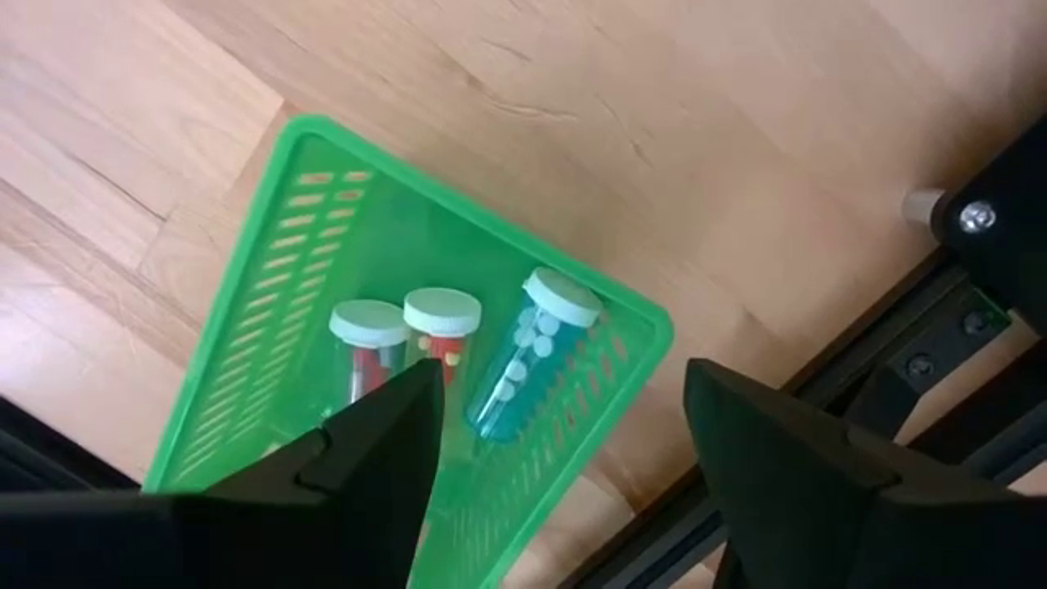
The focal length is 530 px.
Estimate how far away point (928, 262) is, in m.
0.180
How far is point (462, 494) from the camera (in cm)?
22.3
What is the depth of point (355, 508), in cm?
6.2
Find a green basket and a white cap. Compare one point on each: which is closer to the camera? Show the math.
Green basket: pixel (362, 231), depth ≈ 19.2 cm
White cap: pixel (565, 300), depth ≈ 17.1 cm
Compare the depths: 17.1 < 19.2
Closer to the camera: white cap
